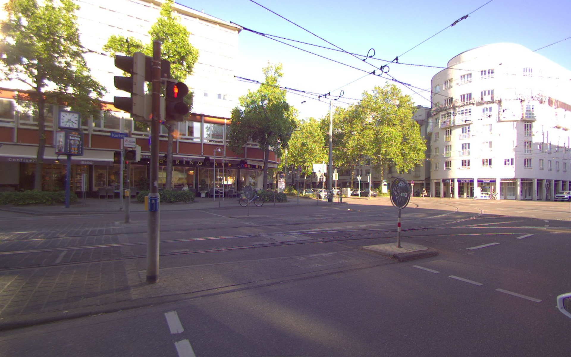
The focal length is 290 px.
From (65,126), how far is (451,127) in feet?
183

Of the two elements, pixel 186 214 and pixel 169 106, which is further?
pixel 186 214

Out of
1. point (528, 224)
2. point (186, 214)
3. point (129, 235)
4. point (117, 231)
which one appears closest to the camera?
point (129, 235)

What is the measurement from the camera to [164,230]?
8839mm

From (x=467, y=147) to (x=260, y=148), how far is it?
38.7m

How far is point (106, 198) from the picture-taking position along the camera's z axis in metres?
24.4

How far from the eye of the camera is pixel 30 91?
71.0 feet

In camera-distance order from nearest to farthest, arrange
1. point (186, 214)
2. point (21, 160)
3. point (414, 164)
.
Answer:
point (186, 214)
point (21, 160)
point (414, 164)

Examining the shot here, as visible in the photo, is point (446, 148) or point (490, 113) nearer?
point (490, 113)

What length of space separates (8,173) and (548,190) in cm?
7301

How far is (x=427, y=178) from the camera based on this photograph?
66.0 metres

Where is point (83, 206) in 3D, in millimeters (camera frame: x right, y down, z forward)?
(-12696, 1522, 18174)

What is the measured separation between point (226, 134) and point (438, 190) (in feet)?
142

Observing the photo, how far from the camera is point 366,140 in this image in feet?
186

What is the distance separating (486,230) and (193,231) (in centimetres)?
936

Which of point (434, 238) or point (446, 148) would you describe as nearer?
point (434, 238)

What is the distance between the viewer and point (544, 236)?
28.1 feet

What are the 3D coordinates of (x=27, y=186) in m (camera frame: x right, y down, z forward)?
(-20.06, 0.40, 22.59)

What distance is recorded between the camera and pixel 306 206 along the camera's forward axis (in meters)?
21.2

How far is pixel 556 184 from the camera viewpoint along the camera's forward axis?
173 ft

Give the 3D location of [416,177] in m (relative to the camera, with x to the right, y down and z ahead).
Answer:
(29.34, -0.62, 66.61)

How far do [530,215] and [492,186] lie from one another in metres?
39.5

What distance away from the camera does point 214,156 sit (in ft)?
95.2
